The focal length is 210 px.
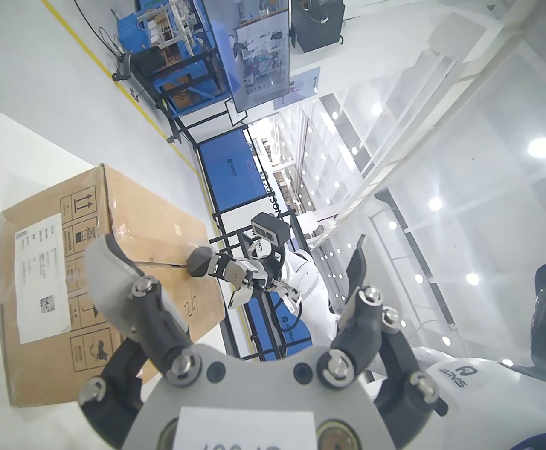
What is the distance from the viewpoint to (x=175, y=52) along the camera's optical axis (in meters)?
2.341

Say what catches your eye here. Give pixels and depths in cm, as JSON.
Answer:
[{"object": "box", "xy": [47, 277], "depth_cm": 19.9}]

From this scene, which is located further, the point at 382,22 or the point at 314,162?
the point at 314,162

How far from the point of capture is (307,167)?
267.13 inches

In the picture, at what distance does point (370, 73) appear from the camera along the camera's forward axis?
3488mm

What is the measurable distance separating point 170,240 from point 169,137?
286.5 cm

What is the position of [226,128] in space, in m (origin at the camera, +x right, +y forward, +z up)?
(-0.613, 3.595, 1.787)

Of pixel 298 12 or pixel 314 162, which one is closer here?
pixel 298 12

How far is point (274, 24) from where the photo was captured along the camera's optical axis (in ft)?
6.430

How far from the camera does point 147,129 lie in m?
2.193

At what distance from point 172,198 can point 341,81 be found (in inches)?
139.31

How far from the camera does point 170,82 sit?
2.442 meters

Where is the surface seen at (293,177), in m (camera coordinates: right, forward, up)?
(1.061, 6.664, 1.653)

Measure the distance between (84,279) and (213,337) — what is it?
0.656 m

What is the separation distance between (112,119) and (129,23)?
65.87 inches

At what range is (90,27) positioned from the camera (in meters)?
1.623

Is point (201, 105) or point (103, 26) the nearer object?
point (103, 26)

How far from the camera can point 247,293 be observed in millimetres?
336
